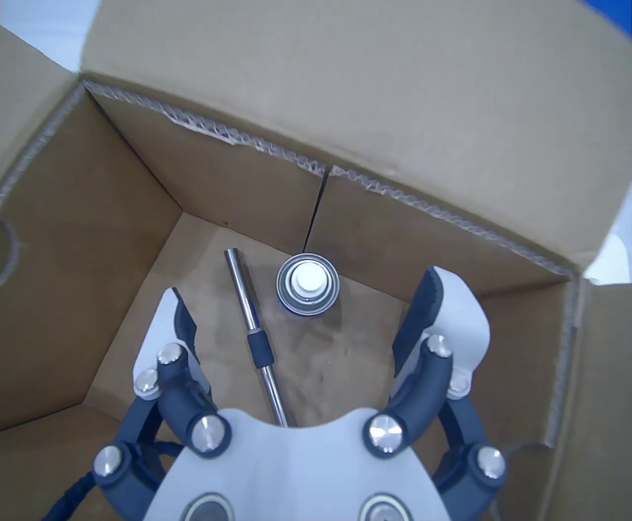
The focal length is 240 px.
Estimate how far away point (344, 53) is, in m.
0.111
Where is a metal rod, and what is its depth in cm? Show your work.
Pixel: (233, 259)
Edge pixels: (230, 249), (254, 329)
Apparent span = sqrt((254 - 230)**2 + (329 - 249)**2) = 84 px
True span ~ 8.6 cm
Distance = focal length * true span / apparent span = 240 * 8.6 / 84 = 24.6 cm
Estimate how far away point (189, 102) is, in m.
0.119
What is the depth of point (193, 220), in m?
0.269
